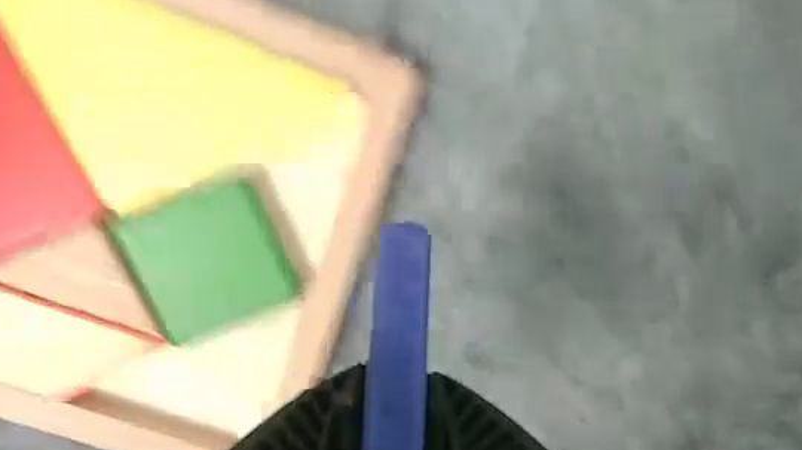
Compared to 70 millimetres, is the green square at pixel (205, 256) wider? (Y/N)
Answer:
N
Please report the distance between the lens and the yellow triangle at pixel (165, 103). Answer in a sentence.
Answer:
The camera is 166 millimetres from the yellow triangle at pixel (165, 103).
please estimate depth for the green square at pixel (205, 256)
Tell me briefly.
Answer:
Looks like 172 millimetres.
